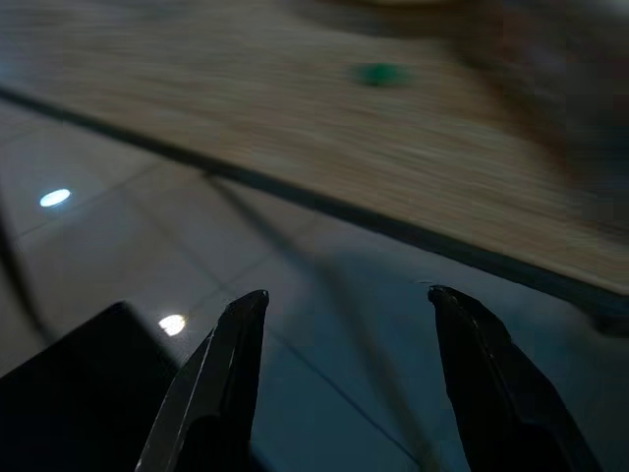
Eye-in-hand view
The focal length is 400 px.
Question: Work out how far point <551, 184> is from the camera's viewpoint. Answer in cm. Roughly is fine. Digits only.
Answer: 13

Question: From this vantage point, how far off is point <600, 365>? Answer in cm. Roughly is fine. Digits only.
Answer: 81

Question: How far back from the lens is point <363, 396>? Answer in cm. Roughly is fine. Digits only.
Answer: 78

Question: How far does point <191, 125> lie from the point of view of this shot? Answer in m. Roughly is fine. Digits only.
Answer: 0.16

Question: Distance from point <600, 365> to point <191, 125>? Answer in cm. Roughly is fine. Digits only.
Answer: 96

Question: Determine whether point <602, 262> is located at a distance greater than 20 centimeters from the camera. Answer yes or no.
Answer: no

